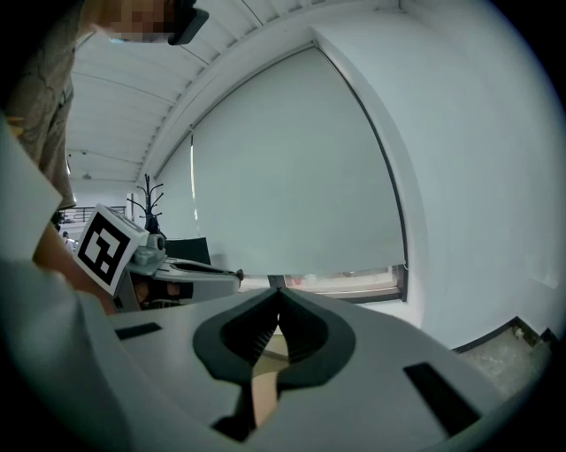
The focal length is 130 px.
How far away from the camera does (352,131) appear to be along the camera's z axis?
24.94 inches

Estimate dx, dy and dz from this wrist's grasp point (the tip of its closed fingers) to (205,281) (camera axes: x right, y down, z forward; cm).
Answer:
(-7.7, 0.9, 2.2)

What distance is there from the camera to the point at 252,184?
37.62 inches

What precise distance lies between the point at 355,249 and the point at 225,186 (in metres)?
1.10

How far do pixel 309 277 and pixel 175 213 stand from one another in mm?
1948

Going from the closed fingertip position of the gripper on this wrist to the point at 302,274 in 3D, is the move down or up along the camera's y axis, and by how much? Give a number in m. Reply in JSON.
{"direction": "down", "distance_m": 0.267}

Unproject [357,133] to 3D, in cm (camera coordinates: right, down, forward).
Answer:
(42.9, -52.2, 62.2)

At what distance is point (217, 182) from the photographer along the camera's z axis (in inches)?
44.46

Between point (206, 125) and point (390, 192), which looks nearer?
point (390, 192)

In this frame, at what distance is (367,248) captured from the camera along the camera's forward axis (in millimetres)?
653

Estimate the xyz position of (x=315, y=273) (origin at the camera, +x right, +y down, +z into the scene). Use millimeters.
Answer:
(201, 302, 789)

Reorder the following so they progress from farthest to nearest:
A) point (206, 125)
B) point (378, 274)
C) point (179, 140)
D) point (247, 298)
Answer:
1. point (179, 140)
2. point (206, 125)
3. point (378, 274)
4. point (247, 298)

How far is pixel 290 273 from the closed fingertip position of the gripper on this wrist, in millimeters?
808

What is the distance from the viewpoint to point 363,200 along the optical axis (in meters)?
0.65

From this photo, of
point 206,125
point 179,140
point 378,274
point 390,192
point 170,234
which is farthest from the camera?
point 170,234

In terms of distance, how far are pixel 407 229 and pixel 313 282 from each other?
0.82m

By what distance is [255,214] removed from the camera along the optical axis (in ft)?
3.15

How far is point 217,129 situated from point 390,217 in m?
1.64

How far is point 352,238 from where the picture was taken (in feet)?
2.25

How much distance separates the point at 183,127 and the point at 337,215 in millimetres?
2220

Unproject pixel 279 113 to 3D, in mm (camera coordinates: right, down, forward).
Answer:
(-27, -819, 818)

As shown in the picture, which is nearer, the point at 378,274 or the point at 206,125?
the point at 378,274

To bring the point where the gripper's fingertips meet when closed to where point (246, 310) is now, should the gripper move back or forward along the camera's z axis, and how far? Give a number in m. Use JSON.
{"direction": "back", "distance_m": 0.039}

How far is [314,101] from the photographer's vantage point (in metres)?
0.70

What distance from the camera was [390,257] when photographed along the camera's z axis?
59.9 cm

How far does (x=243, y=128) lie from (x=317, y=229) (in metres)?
1.01

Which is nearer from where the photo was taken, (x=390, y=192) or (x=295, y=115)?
(x=390, y=192)
